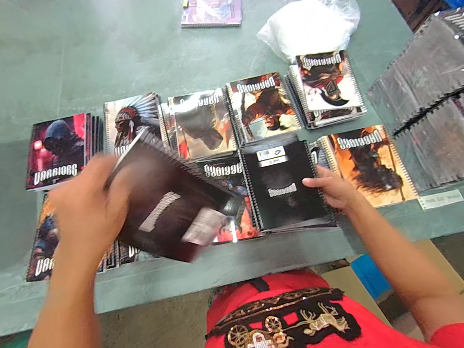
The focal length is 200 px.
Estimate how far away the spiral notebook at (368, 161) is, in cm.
47.9
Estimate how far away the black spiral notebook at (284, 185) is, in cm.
45.7
